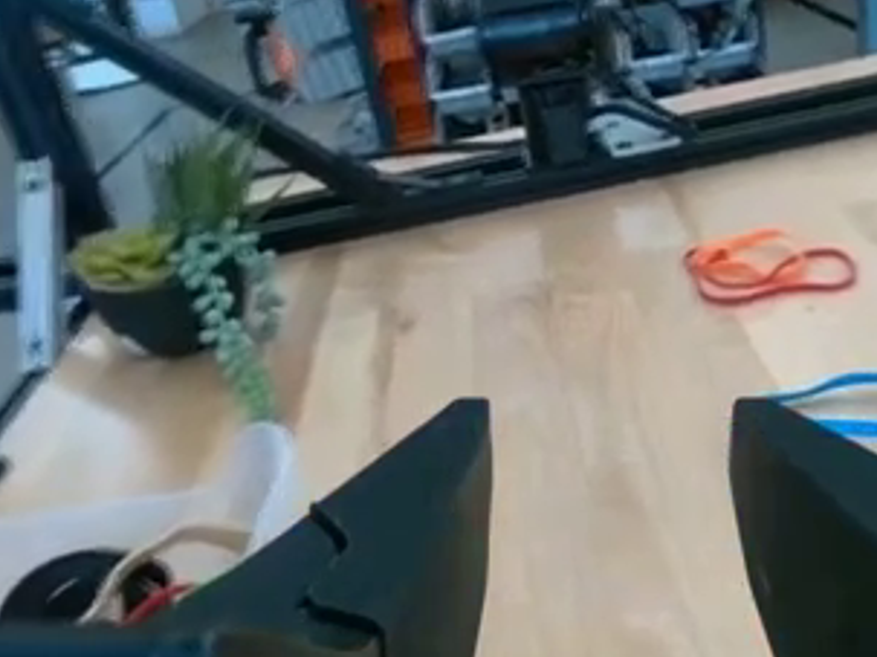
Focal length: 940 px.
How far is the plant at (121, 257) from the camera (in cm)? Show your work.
True span ≈ 5.7 cm
Edges: (73, 257), (172, 257)
Apparent span = 172 - 73 = 99 px
Distance = focal length · true span / apparent span = 940 · 5.7 / 99 = 54.1 cm
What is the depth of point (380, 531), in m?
0.07
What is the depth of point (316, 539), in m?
0.07
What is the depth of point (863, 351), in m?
0.44
